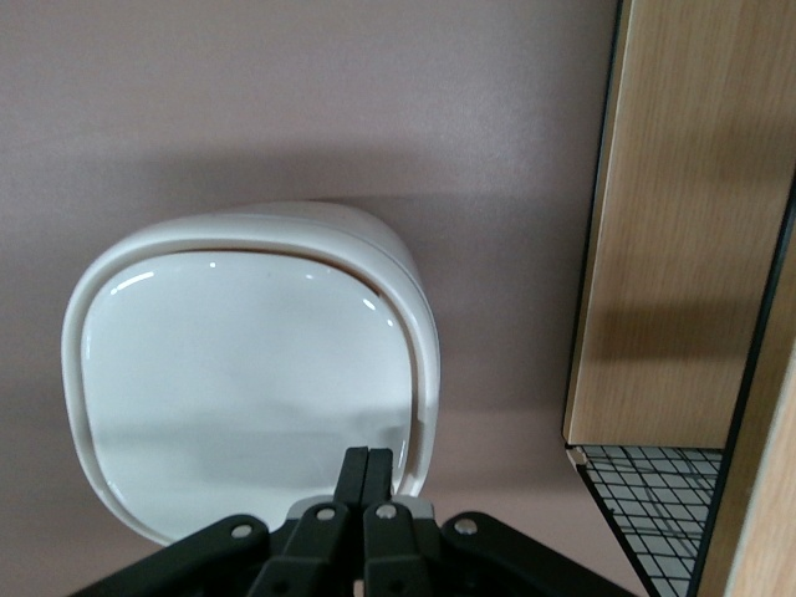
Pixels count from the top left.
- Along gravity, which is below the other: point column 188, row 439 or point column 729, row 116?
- Point column 729, row 116.
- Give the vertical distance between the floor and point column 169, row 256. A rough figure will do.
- 14 centimeters.
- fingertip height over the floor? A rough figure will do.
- 15 centimeters.
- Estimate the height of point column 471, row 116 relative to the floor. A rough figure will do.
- 0 centimeters.
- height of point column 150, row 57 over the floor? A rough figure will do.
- 0 centimeters.
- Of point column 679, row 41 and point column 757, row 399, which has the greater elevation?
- Point column 757, row 399.
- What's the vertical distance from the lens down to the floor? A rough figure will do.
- 29 centimeters.
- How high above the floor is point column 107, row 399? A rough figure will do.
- 14 centimeters.
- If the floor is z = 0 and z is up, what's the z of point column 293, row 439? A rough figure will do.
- 14 centimeters.
